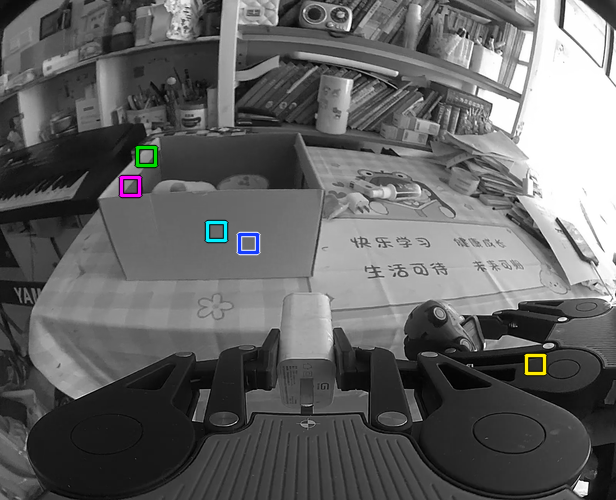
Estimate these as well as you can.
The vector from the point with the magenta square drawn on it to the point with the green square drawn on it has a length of 70 mm.
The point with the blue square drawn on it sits 299 mm from the camera.
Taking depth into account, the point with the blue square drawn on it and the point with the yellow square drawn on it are 273 mm apart.
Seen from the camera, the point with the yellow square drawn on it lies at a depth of 102 mm.
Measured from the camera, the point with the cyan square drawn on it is 281 mm away.
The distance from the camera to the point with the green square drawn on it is 340 mm.
